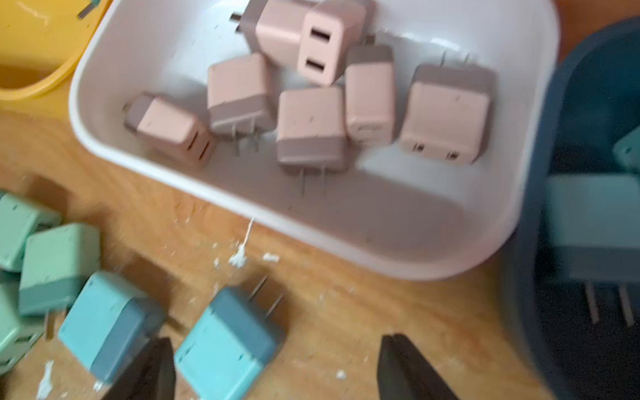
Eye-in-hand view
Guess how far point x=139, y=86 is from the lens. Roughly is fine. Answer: About 24cm
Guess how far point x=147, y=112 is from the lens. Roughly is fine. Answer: About 22cm
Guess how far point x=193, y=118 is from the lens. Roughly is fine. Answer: About 21cm
